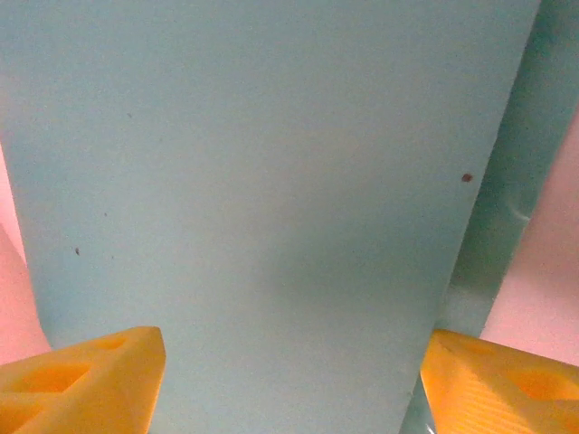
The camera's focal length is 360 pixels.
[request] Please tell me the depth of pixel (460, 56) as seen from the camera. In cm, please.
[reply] 7.3 centimetres
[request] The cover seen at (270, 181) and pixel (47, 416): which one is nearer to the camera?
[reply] pixel (47, 416)
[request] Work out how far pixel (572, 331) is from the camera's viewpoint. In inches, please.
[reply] 3.7 inches
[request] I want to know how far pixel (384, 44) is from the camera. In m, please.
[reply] 0.078 metres
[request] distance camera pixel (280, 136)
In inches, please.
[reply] 3.8 inches
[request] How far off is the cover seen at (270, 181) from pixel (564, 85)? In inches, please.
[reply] 2.8 inches
